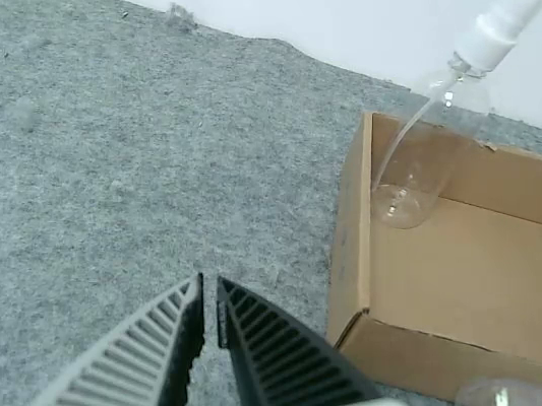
(1) How far off is the white wall seen at (342, 8) from whoever took this picture in centimeters? Answer in a sentence.
Solution: The picture puts the white wall seen at (342, 8) at a depth of 43.2cm.
(2) Is the spot at pixel (378, 233) located more distant from the camera compared to the spot at pixel (133, 239)?
Solution: yep
(3) What depth would a depth sensor at the camera report for the spot at pixel (186, 170) in centimeters? Answer in a sentence.
Solution: Judging by eye, the spot at pixel (186, 170) is 29.2cm from the camera.
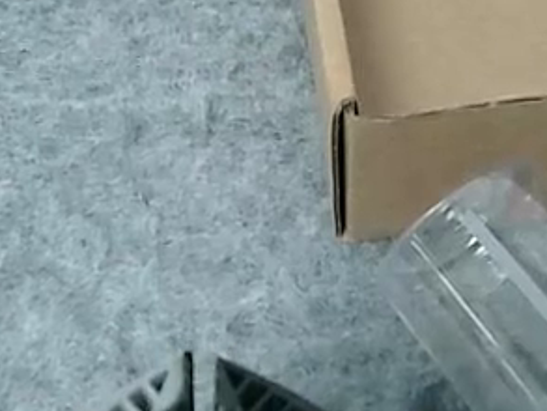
(4) How far off is the spot at pixel (338, 398) from whoever took this picture in centimeters? Answer in a sentence.
Solution: The picture puts the spot at pixel (338, 398) at a depth of 18.1cm.
(5) What depth would a depth sensor at the camera report for the spot at pixel (351, 352) in centimeters? Answer in a sentence.
Solution: Judging by eye, the spot at pixel (351, 352) is 18.7cm from the camera.
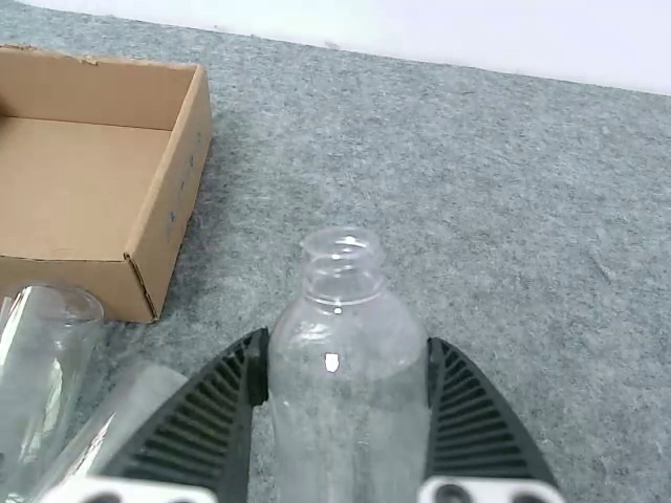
(6) How far off is the open bottle seen at (338, 309) from whoever took this picture in centimeters? Answer in a sentence.
Solution: The picture puts the open bottle seen at (338, 309) at a depth of 14.3cm.
(7) What depth would a depth sensor at the camera report for the spot at pixel (332, 464) in centimeters? Answer in a sentence.
Solution: Judging by eye, the spot at pixel (332, 464) is 14.0cm from the camera.
